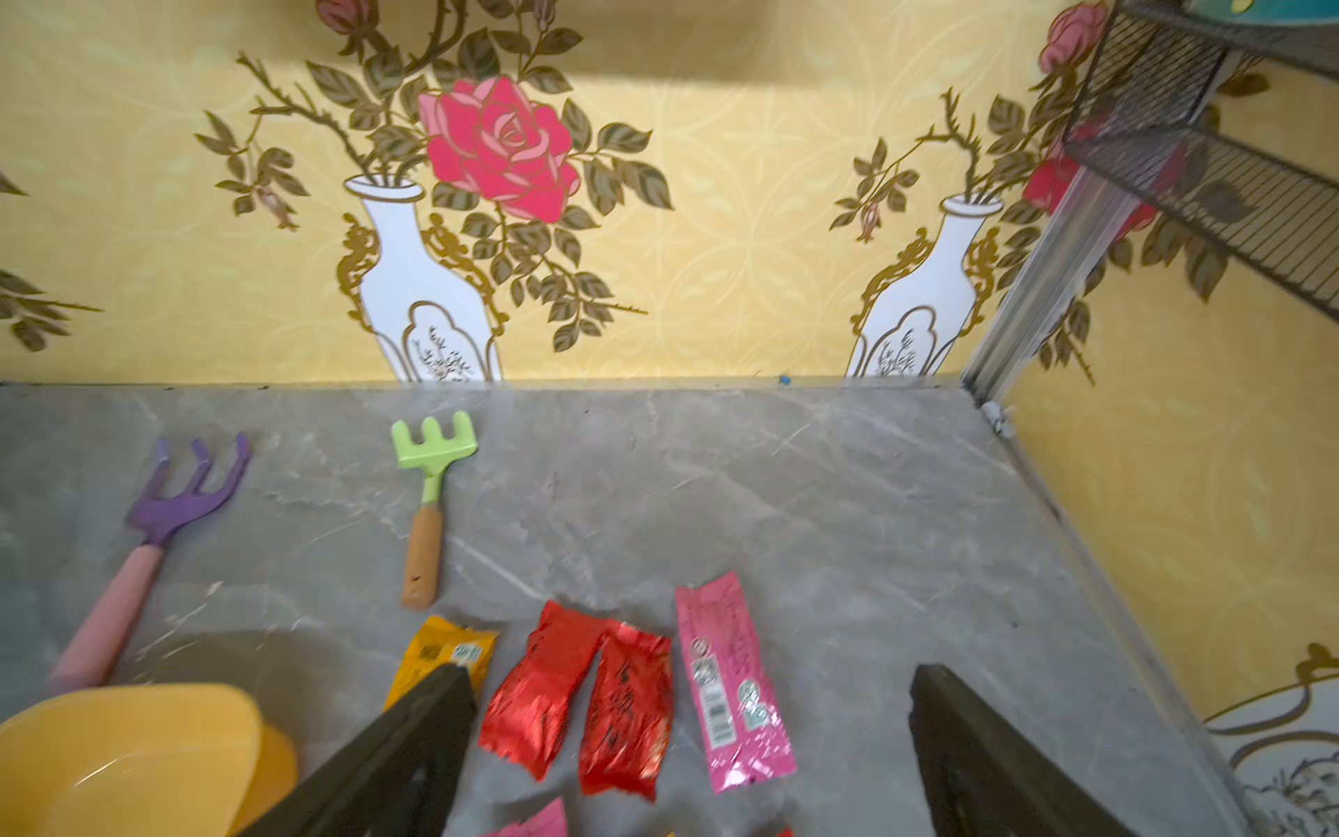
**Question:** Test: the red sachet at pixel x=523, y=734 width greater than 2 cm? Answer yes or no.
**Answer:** yes

